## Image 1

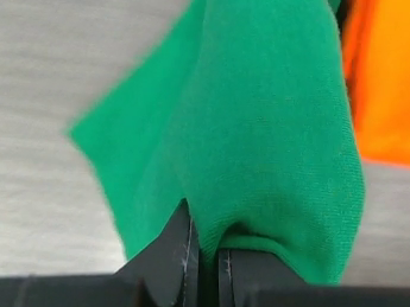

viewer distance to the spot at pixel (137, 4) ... 13.1 inches.
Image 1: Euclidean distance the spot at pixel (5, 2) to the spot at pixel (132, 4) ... 3.5 inches.
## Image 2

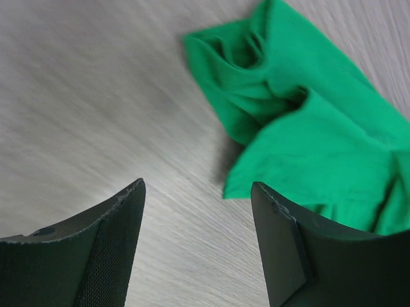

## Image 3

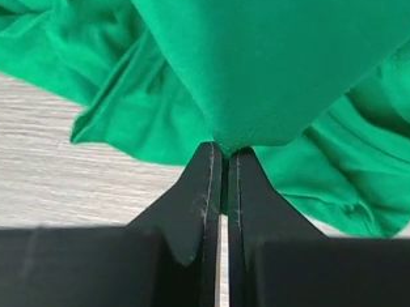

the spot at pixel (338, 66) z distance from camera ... 7.7 inches.
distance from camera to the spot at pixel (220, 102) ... 6.5 inches.
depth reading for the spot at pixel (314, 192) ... 10.8 inches.
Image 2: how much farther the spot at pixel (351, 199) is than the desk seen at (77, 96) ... 6.3 inches.
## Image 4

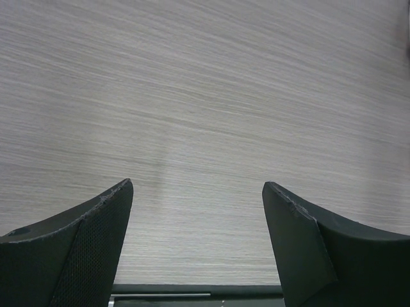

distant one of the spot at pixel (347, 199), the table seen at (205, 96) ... The spot at pixel (347, 199).
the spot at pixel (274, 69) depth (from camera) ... 17.0 inches.
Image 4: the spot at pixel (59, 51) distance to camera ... 12.6 inches.
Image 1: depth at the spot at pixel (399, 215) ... 13.8 inches.
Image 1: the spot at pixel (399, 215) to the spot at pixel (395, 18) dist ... 6.8 inches.
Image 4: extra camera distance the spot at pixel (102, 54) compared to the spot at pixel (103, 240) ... 9.3 inches.
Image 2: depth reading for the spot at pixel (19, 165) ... 6.7 inches.
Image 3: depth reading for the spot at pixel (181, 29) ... 7.5 inches.
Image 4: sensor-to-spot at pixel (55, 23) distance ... 12.7 inches.
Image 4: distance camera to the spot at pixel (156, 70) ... 14.2 inches.
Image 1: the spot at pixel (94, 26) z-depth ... 13.1 inches.
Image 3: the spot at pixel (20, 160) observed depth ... 14.8 inches.
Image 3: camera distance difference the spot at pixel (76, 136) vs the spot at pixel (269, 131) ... 5.7 inches.
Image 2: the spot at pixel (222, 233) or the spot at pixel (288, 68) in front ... The spot at pixel (288, 68).
